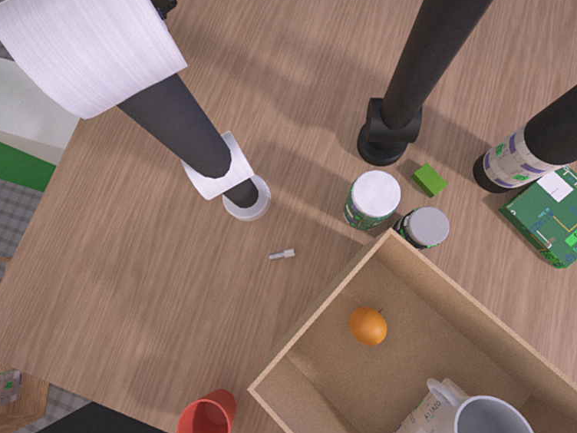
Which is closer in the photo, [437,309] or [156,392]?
[437,309]

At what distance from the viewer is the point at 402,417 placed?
20.67 inches

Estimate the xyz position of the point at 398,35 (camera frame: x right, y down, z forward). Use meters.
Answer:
(0.251, -0.412, 0.675)

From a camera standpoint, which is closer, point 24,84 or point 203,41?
point 203,41

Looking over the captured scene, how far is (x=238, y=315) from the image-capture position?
0.589m

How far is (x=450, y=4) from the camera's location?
255 mm

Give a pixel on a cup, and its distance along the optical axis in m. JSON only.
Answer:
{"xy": [208, 418], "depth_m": 0.554}

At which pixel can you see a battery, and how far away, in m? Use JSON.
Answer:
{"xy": [281, 254], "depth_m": 0.589}

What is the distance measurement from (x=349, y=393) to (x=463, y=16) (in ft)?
1.869

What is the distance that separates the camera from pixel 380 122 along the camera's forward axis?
497 mm

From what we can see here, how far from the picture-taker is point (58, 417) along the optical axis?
124.1 cm

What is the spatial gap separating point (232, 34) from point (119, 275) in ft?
1.978

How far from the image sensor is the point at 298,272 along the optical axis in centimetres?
59.3

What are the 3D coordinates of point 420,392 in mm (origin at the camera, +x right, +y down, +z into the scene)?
(233, 311, 530)

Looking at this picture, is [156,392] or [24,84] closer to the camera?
[156,392]

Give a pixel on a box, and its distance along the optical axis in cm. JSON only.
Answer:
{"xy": [558, 216], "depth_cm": 54.1}

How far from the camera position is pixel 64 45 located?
0.167m

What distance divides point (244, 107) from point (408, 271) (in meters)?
0.485

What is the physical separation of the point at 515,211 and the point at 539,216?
0.042 m

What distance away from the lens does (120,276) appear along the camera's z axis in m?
0.627

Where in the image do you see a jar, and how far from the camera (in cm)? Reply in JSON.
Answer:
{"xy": [423, 227], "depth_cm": 46.2}
